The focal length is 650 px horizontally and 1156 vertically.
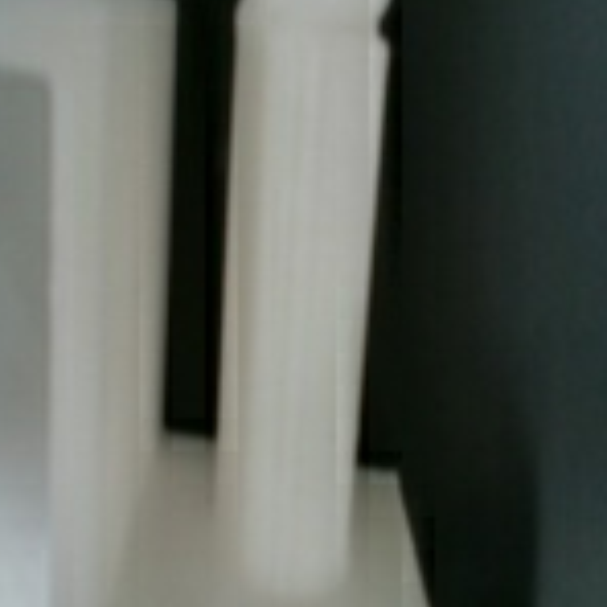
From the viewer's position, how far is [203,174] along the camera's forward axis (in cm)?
8.1

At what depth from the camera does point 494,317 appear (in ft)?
0.277

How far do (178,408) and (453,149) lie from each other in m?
0.040

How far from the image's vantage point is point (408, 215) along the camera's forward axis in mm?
82

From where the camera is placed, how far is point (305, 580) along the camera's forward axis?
6.3 cm

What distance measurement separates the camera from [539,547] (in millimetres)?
89

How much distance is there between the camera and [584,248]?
84 mm

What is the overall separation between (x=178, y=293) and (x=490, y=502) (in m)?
0.045

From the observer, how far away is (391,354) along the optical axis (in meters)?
0.085

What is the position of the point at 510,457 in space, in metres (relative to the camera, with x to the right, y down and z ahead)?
(0.028, 0.012, 0.087)

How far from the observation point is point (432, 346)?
0.085 metres

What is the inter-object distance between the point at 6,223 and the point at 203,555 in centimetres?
3.7

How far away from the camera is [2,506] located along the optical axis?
0.084 m

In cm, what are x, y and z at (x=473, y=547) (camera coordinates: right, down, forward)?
(2.4, 1.9, 8.9)

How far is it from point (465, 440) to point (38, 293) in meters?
0.056

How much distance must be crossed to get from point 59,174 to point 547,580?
0.236 ft

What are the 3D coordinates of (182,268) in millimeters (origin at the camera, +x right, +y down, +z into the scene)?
(-15, -2, 82)
